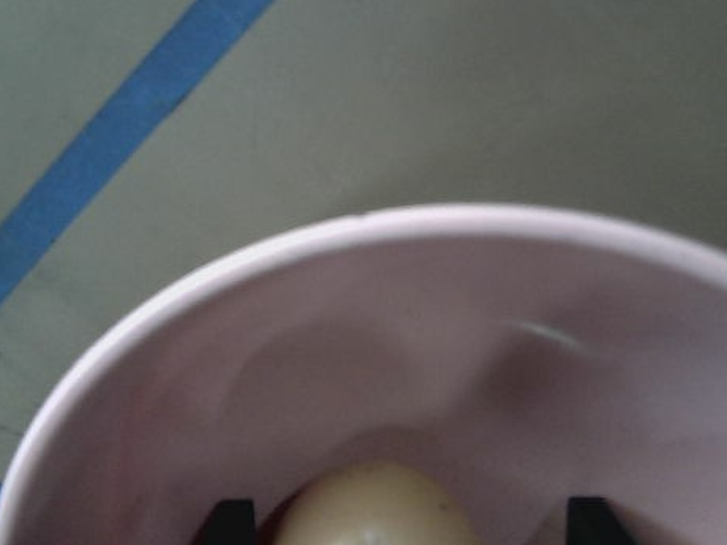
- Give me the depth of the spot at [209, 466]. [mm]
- ~142 millimetres
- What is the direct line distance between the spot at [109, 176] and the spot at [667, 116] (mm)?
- ~105 millimetres
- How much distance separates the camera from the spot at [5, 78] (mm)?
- ~137 millimetres
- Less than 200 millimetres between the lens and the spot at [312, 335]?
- yes
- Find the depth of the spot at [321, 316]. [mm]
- ~135 millimetres
